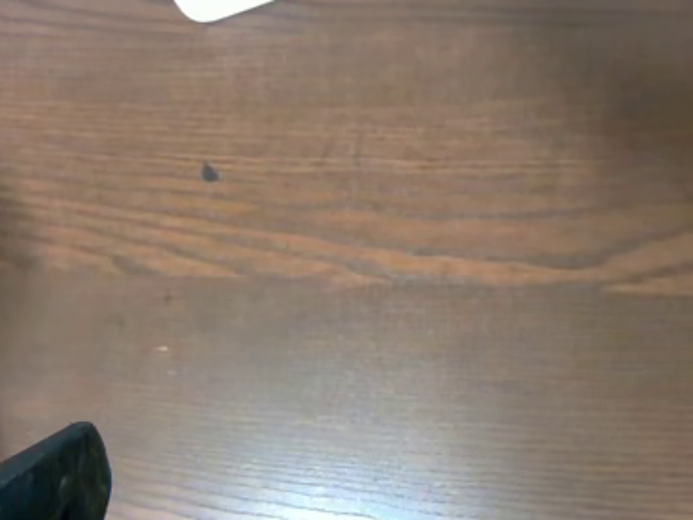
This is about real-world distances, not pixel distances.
> Measure point (x=296, y=223) to point (x=71, y=97), straight line.
216mm
> Point (x=28, y=285) closer than 800mm to the lens?
yes
> Give me the range from the camera to point (x=71, y=97).
492mm
> Give the depth of point (x=316, y=136) relative to the camera.
440mm
> Between point (x=28, y=285) and point (x=316, y=136), what's the distance?
243mm
> Point (x=439, y=472) and point (x=556, y=119): distance?
249mm
> distance camera point (x=658, y=275)
372mm
> What's the range from the camera to point (x=556, y=119)?
403mm
